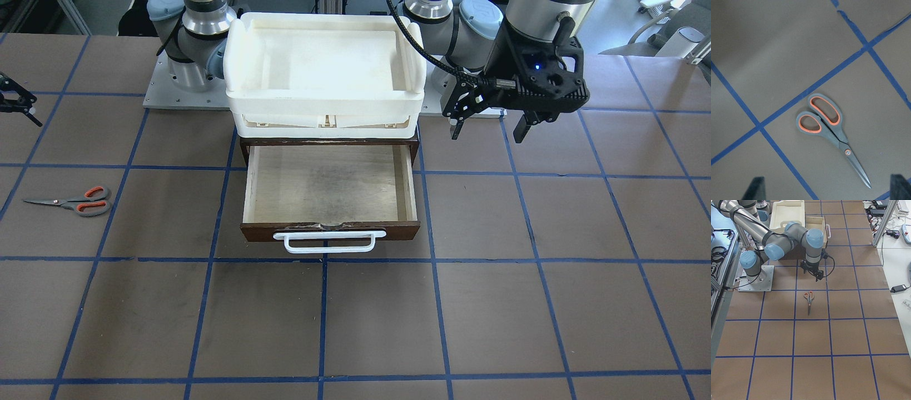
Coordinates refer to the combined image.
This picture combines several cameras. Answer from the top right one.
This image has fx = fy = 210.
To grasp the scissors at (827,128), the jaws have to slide right.
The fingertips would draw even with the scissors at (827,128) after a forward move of 20.3 centimetres.
